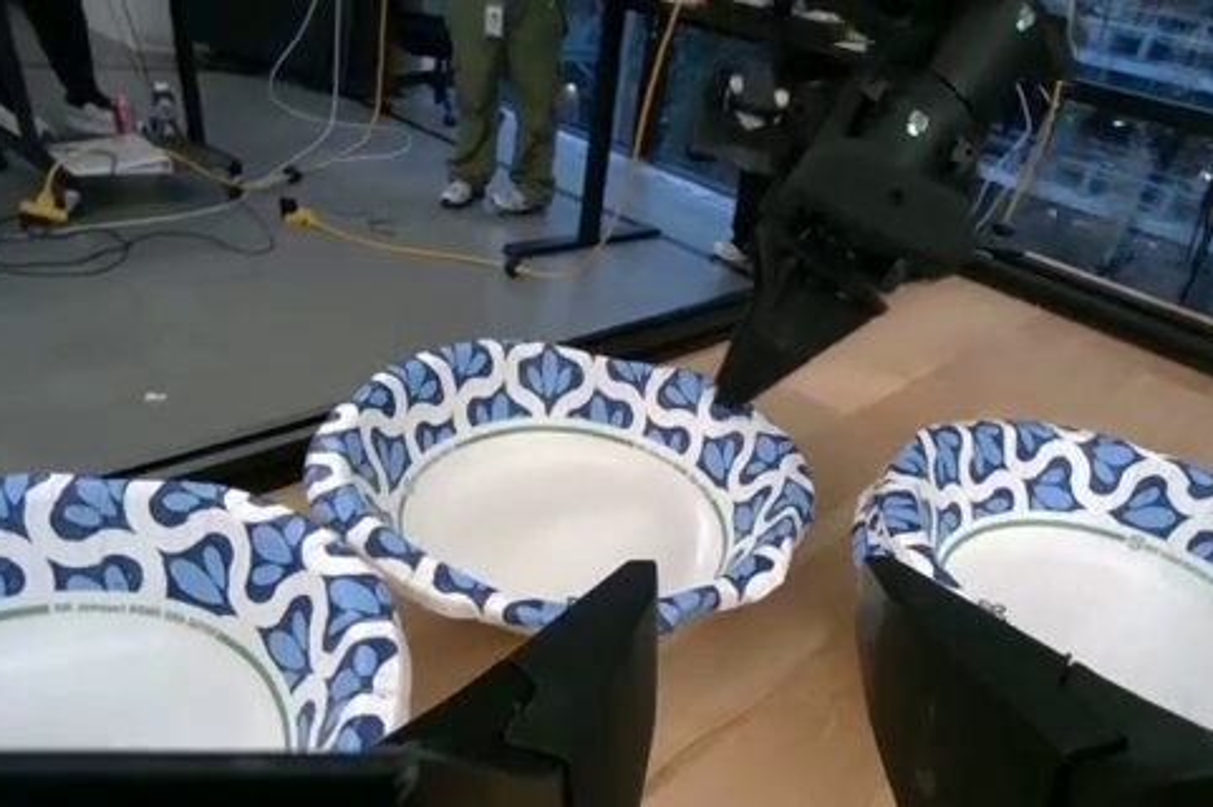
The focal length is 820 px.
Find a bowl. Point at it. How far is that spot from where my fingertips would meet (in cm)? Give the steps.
Where the fingertips would meet: pixel (756, 605), depth ≈ 11.0 cm
Bowl: pixel (518, 465), depth ≈ 35.5 cm
Ahead = object depth - fingertip depth = 35.5 - 11.0 = 24.5 cm
Right of the fingertips ≈ -8.1 cm
Down from the fingertips ≈ -1.8 cm
Distance = √(ahead² + right² + down²) = √(24.5² + (-8.1)² + (-1.8)²) = 25.9 cm
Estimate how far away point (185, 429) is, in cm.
163.0
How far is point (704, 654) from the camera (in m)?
0.285
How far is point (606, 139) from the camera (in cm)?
272.8
